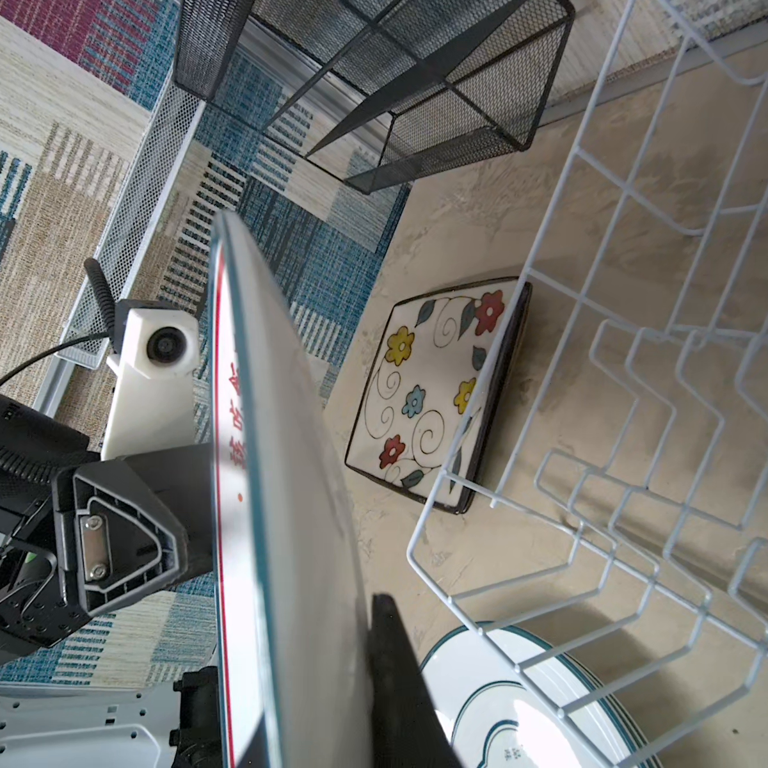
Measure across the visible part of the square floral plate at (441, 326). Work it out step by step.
Real size ≈ 21.4 cm
Edge pixels: (401, 492), (465, 284)
Apparent size = √((465 - 401)² + (492 - 284)²) = 218 px
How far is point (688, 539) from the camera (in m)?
0.264
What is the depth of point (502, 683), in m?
0.313
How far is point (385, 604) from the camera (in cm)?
8.9
